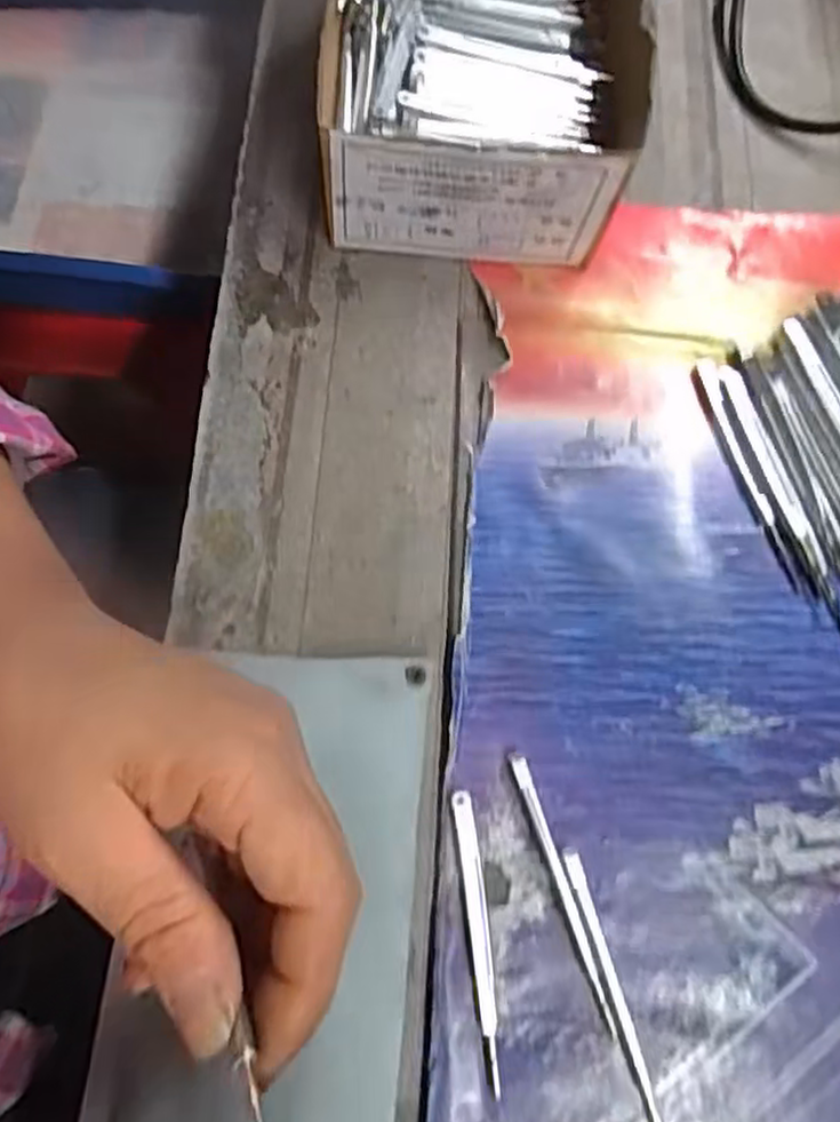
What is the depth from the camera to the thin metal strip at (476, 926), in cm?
25.4
